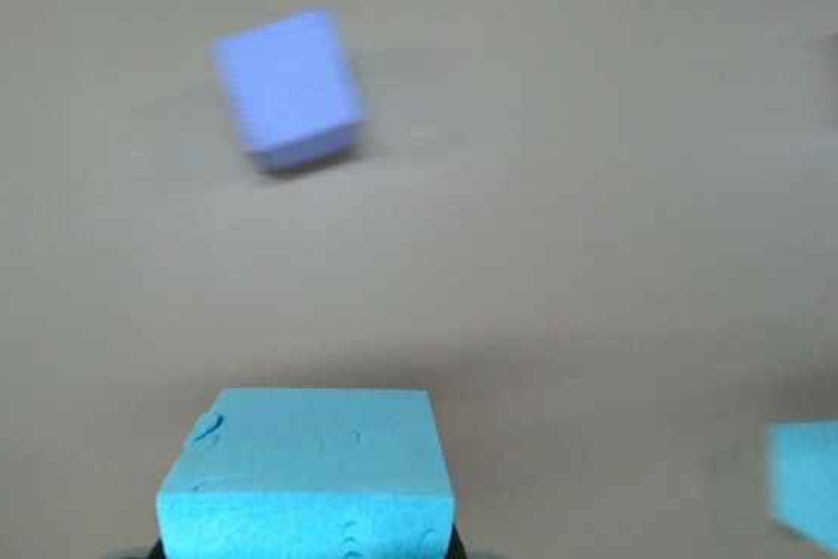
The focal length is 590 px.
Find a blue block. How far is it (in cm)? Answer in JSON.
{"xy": [308, 504], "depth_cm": 11.9}
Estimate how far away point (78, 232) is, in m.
0.349
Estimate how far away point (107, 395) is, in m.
0.355
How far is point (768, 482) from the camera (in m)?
0.376
